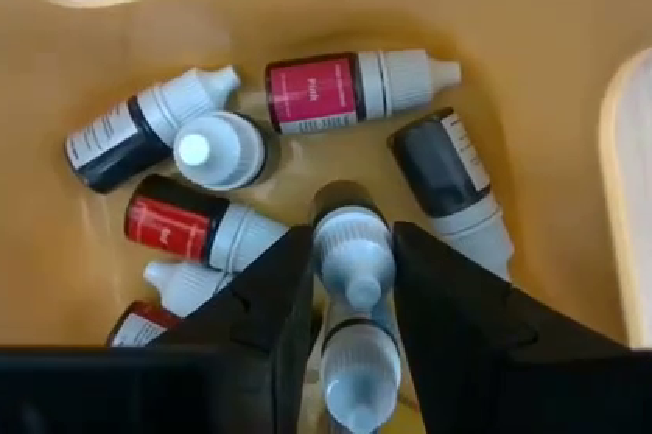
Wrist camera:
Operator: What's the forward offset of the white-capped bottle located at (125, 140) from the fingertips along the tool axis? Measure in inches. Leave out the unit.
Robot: 1.0
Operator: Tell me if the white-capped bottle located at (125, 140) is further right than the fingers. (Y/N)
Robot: N
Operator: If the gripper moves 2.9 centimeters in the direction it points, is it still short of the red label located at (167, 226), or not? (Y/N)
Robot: N
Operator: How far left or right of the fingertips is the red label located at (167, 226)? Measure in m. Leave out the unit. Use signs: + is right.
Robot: -0.047
